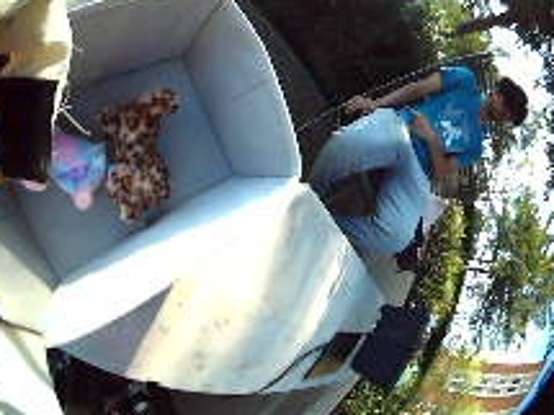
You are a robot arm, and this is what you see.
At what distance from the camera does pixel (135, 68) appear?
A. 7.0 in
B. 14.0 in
A
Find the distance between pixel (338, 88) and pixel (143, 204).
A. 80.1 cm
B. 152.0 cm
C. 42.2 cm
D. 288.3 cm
B
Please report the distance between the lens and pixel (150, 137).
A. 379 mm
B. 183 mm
B
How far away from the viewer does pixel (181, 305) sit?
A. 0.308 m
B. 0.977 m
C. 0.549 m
A
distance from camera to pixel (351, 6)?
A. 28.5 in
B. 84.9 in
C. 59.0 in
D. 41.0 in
A
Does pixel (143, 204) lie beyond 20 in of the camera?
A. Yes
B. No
B
